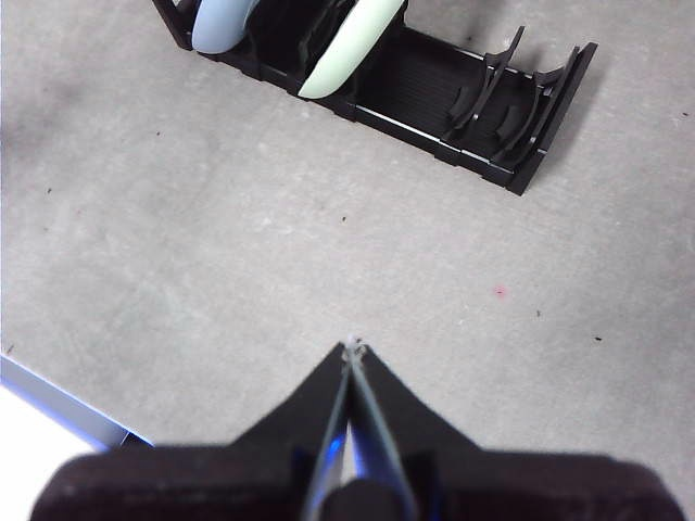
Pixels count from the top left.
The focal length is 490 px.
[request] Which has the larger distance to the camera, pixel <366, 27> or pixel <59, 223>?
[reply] pixel <59, 223>
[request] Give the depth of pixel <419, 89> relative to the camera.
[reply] roughly 497 mm
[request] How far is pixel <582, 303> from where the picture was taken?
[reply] roughly 432 mm
